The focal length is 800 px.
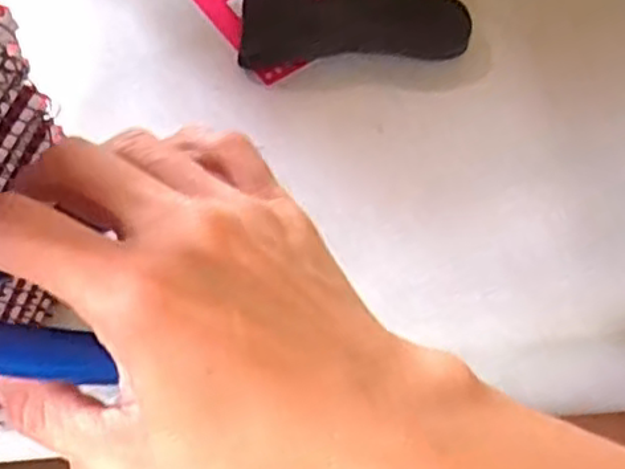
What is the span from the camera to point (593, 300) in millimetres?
356

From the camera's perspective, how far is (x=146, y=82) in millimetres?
409

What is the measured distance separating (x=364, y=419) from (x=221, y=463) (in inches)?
1.42

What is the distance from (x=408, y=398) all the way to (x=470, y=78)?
0.822 ft

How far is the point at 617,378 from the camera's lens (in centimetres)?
37.0

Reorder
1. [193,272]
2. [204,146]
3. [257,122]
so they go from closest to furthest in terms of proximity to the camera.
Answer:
[193,272]
[204,146]
[257,122]

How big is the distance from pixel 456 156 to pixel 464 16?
0.259ft

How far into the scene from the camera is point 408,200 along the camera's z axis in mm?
380

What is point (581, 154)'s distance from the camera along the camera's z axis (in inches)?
15.50

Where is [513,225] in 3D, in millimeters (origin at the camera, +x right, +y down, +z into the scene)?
(91, -4, 374)

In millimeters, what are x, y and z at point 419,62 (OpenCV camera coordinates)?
(55, -89, 415)

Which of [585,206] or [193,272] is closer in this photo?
[193,272]

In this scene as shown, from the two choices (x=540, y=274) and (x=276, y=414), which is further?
(x=540, y=274)

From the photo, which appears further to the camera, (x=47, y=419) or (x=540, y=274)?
(x=540, y=274)

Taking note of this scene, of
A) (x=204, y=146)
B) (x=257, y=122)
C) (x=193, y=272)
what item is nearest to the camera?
(x=193, y=272)

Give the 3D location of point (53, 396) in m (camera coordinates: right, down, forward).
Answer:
(-0.066, 0.042, 0.200)

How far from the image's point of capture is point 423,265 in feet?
1.196

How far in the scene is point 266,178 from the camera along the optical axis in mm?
232

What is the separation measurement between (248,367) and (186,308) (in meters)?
0.021

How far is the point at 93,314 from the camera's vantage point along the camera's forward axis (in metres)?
0.182

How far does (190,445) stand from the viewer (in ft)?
0.625

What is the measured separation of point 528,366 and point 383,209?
0.093 metres

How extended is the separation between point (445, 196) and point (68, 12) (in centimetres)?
22.8
